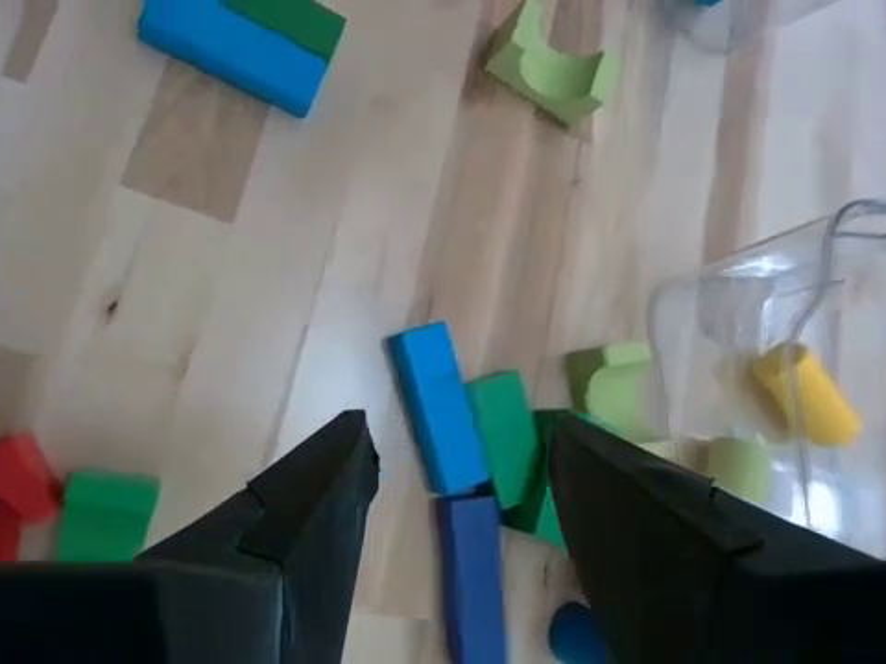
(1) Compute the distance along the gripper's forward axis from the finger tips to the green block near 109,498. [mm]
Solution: about 74 mm
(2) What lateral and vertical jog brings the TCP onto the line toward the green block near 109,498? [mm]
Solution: 114 mm to the left and 68 mm down
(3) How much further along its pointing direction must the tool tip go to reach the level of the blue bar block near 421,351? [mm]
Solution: about 152 mm
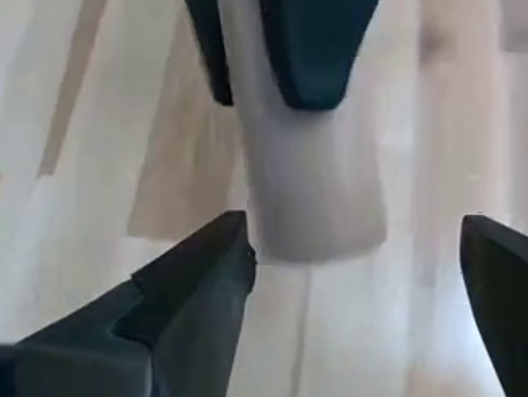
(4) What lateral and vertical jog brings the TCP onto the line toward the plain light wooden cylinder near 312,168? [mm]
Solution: 10 mm to the left and 14 mm up
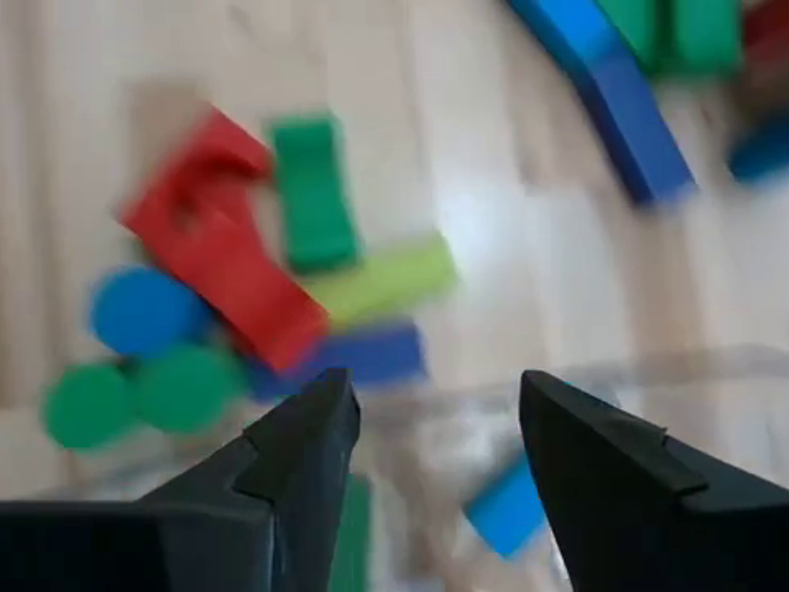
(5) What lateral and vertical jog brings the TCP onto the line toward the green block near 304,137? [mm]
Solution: 45 mm to the left and 42 mm up
